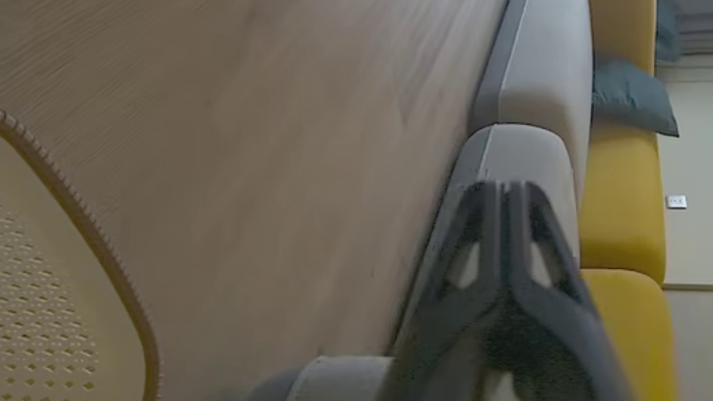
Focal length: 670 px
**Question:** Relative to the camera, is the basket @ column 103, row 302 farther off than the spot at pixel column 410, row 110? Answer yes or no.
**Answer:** No

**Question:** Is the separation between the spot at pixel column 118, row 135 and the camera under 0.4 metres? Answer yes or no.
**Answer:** No

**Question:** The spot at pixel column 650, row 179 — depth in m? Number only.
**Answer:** 2.43

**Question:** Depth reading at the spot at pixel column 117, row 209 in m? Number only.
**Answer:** 0.75

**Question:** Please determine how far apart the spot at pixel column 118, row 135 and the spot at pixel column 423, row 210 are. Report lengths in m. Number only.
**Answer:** 1.01

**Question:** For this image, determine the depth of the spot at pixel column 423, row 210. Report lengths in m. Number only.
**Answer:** 1.67

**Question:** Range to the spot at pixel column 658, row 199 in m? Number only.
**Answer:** 2.35

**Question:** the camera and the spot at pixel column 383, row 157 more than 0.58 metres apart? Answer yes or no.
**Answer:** Yes

